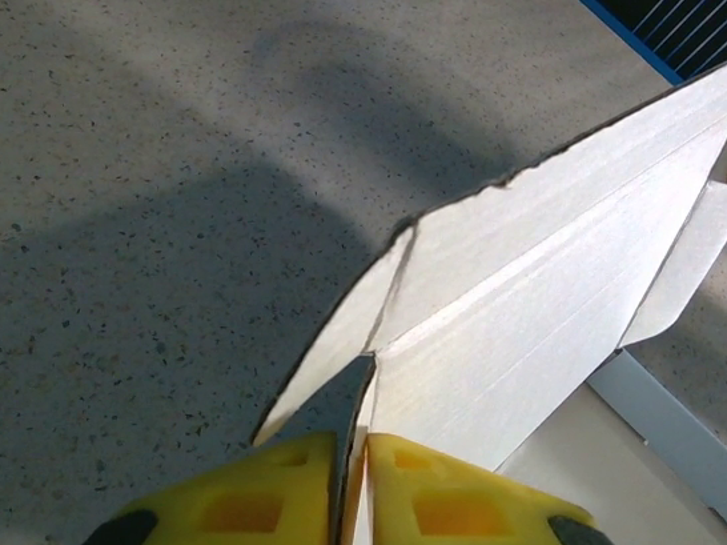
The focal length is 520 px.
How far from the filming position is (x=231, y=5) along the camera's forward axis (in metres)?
0.367

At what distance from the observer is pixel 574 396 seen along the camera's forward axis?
0.987ft

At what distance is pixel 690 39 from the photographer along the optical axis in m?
0.643

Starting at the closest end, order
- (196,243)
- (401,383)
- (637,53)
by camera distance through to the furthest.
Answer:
(401,383), (196,243), (637,53)

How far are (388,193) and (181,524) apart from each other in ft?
0.916

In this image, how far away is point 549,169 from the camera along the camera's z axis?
0.096 meters

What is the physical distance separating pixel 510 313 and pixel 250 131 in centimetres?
23.0

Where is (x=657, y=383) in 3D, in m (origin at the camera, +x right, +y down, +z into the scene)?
(0.171, 0.064, 0.307)

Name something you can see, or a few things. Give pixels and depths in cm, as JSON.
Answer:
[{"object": "paper box", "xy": [545, 311], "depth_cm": 14.8}]

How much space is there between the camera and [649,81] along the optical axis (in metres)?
0.592

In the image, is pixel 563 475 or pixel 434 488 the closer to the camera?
pixel 434 488

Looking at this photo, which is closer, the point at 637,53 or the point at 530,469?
the point at 530,469

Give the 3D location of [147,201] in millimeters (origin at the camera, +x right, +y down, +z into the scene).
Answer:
(-108, -35, 255)

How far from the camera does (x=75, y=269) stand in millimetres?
222

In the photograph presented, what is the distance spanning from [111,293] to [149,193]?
60 mm

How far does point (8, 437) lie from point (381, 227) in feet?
0.679

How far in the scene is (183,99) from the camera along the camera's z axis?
0.988 feet

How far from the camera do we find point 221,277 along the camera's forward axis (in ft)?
0.815
